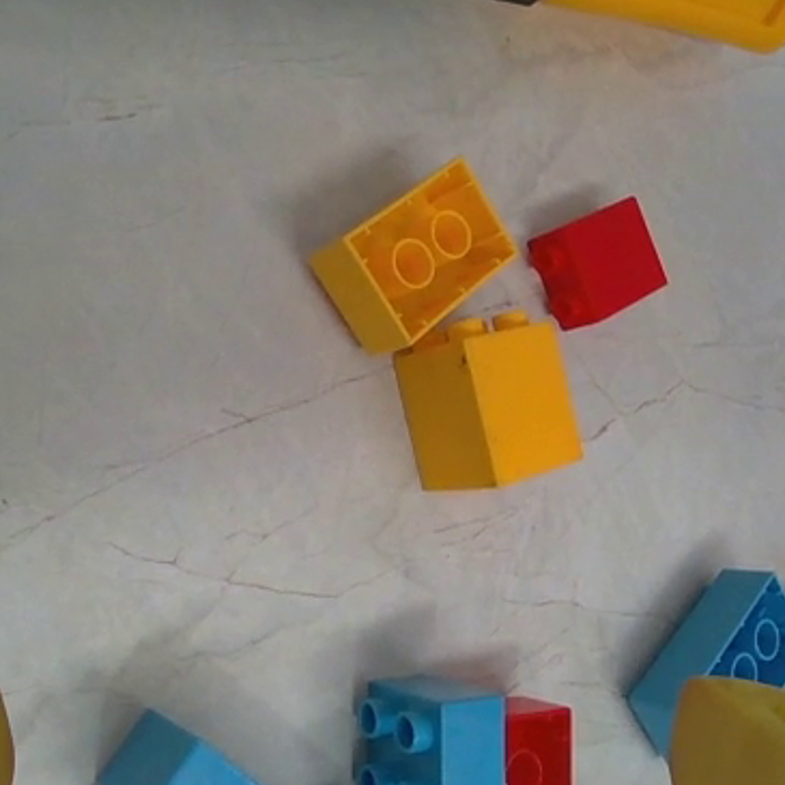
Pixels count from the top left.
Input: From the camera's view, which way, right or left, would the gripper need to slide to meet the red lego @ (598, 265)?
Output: right
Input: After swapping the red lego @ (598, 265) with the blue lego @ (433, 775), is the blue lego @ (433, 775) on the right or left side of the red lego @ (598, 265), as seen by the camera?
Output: right
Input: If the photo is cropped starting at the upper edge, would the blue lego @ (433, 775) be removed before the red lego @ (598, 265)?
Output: no
